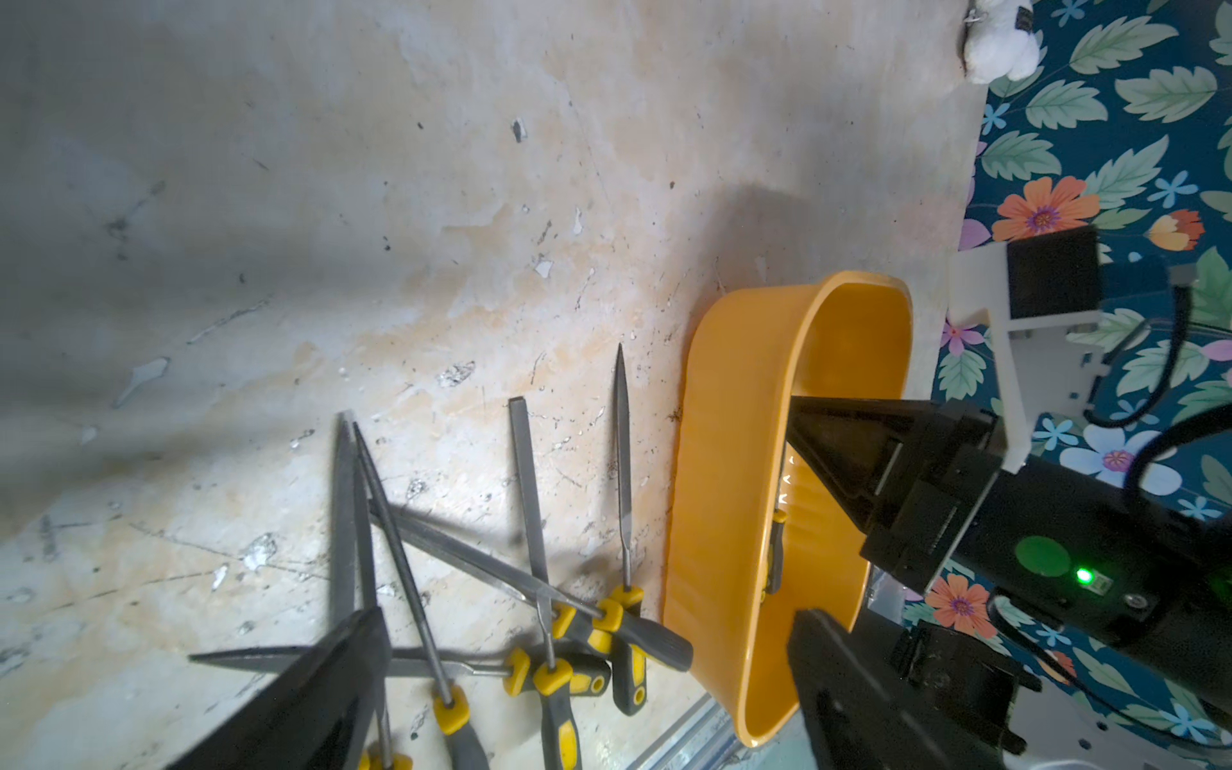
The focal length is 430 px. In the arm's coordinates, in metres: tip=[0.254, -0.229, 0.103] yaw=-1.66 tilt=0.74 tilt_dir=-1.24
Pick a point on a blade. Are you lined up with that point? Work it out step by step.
Blade: pixel (622, 383)
Where the gripper would land if lowered vertically: (440, 490)
Gap right in the picture ≈ 0.090 m
Gap up in the picture ≈ 0.029 m
Picture right, in the arm's axes = (cos(yaw), sin(yaw)) = (cos(-1.66), sin(-1.66)) = (-0.089, -0.996)
Picture up, in the arm's axes = (-sin(yaw), cos(yaw)) = (0.996, -0.089)
Move = gap right × picture right + gap up × picture up = 0.090 × (-0.089, -0.996) + 0.029 × (0.996, -0.089) = (0.021, -0.092) m
Goal = tip + move = (0.254, -0.229) + (0.021, -0.092) = (0.275, -0.321) m
Length of the move = √(0.021² + (-0.092)²) = 0.094 m
Lined up (within 0.02 m)? 0.094 ≥ 0.02, so no
